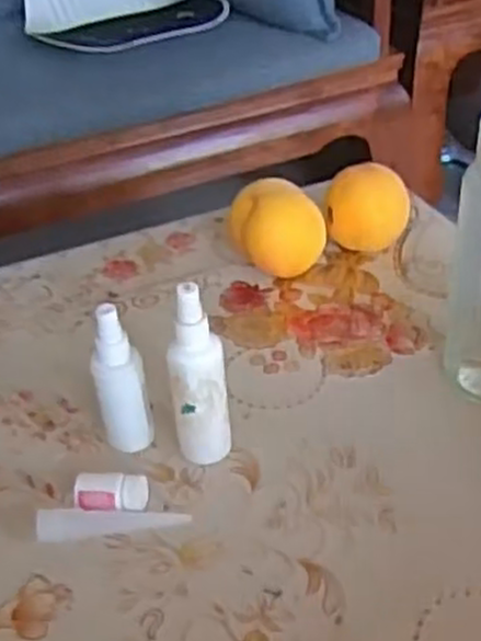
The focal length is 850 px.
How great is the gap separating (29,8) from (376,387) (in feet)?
4.42

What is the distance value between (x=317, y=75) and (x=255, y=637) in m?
1.29

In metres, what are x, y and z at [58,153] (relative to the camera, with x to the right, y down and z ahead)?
(-0.299, -0.271, 1.461)

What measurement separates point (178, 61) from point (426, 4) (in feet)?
1.59

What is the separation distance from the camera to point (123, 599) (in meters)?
0.51

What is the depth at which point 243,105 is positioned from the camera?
1569mm

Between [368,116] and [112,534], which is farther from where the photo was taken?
[368,116]

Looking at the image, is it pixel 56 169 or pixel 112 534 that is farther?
pixel 56 169

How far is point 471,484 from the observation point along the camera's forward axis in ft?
1.86

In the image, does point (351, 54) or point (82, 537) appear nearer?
point (82, 537)

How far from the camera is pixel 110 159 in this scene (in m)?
1.50

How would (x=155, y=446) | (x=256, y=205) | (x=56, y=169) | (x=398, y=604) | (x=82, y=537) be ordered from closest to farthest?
(x=398, y=604) < (x=82, y=537) < (x=155, y=446) < (x=256, y=205) < (x=56, y=169)

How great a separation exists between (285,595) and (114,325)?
209mm

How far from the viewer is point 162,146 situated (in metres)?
1.53

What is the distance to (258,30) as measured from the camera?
161.3cm

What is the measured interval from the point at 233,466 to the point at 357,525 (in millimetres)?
103

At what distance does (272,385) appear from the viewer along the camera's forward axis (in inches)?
26.49

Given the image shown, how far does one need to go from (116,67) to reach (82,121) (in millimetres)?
131

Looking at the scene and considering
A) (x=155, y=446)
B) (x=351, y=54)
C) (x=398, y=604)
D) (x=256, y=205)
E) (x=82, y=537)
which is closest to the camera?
(x=398, y=604)

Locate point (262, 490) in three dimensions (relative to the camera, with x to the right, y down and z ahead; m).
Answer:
(0.015, 0.118, 0.581)

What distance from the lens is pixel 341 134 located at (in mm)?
1691

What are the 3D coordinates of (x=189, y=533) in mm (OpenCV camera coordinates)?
(-34, 141, 554)

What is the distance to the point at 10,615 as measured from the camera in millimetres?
515
